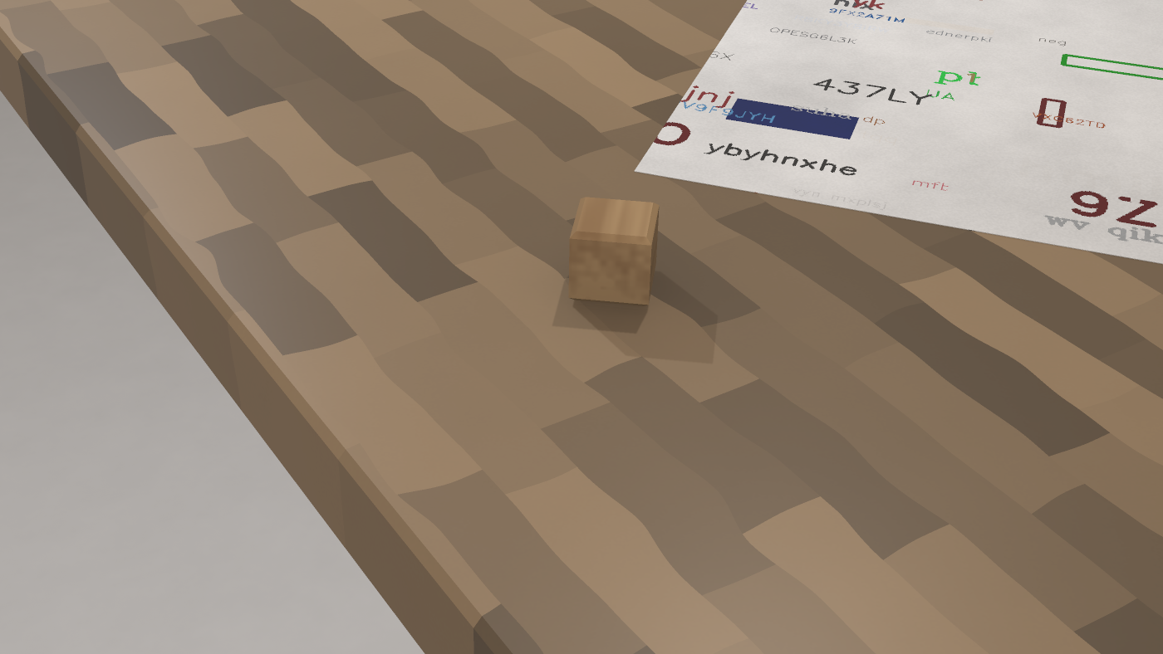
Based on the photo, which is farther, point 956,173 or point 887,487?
point 956,173

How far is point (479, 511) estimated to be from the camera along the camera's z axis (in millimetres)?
317

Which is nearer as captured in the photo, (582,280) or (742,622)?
(742,622)

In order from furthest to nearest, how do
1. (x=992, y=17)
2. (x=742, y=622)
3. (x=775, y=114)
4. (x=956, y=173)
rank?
(x=992, y=17)
(x=775, y=114)
(x=956, y=173)
(x=742, y=622)

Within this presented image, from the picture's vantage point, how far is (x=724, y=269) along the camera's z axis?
1.304 feet

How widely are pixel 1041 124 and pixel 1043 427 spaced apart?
15.6 cm

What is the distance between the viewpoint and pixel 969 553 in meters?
0.309

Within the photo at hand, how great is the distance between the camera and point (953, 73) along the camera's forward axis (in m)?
0.500

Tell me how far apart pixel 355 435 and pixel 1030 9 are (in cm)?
32.6

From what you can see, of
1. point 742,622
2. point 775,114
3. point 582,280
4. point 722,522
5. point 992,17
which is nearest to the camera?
point 742,622

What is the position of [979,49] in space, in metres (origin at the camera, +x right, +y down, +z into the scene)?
(0.134, -0.093, 0.516)

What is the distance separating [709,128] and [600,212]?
9.6cm

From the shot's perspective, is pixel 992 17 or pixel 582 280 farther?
pixel 992 17

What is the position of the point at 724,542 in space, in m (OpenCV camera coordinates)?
(0.029, 0.043, 0.310)

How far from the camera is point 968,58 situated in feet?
1.673

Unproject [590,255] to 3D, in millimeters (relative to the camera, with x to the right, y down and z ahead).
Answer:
(2, -17, 374)

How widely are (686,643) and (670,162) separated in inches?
7.53

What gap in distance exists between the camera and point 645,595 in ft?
0.975

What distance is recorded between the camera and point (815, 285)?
1.284 feet

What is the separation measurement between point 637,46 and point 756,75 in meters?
0.043

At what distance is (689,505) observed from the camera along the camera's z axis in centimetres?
32.0

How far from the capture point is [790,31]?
0.526 m

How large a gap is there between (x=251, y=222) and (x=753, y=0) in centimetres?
22.1
